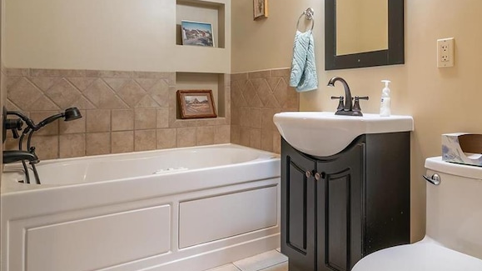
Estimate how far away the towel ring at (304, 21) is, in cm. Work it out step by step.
Edge pixels: (305, 9), (305, 32)
Real size ≈ 14.9 cm
Size in the image = 32 - 9 = 23 px
Focal length ≈ 370 px
Depth = focal length * real size / size in the image = 370 * 14.9 / 23 = 239.7 cm
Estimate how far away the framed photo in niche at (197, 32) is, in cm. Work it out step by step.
Edge pixels: (181, 34), (213, 34)
Real size ≈ 27.8 cm
Size in the image = 213 - 181 = 32 px
Depth = focal length * real size / size in the image = 370 * 27.8 / 32 = 321.4 cm
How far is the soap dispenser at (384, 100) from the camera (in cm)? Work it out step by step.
Edge pixels: (385, 79), (385, 116)
Real size ≈ 17.8 cm
Size in the image = 116 - 79 = 37 px
Depth = focal length * real size / size in the image = 370 * 17.8 / 37 = 178.0 cm
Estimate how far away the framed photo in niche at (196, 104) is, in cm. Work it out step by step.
Edge pixels: (176, 104), (214, 104)
Real size ≈ 32.6 cm
Size in the image = 214 - 176 = 38 px
Depth = focal length * real size / size in the image = 370 * 32.6 / 38 = 317.4 cm
